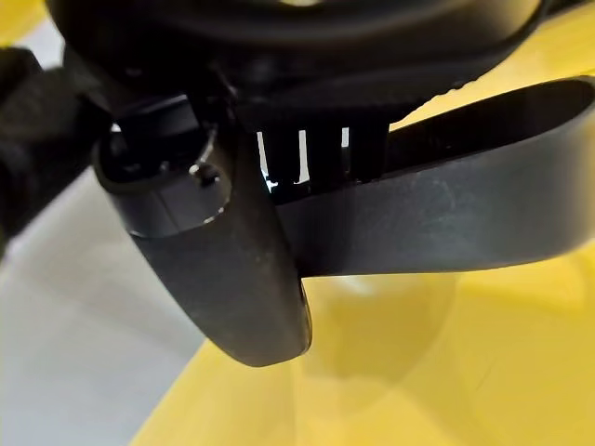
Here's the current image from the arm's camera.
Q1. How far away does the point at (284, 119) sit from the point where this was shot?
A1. 2.4 inches.

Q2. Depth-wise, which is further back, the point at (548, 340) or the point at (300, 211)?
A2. The point at (548, 340).

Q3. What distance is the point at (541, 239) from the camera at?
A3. 2.6 inches.

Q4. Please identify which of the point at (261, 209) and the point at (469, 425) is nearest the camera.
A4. The point at (261, 209).

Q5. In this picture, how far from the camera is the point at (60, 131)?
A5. 2.5 inches.

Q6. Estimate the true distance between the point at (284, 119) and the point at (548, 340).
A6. 6.2 inches.

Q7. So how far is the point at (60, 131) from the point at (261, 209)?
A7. 1.9 inches.

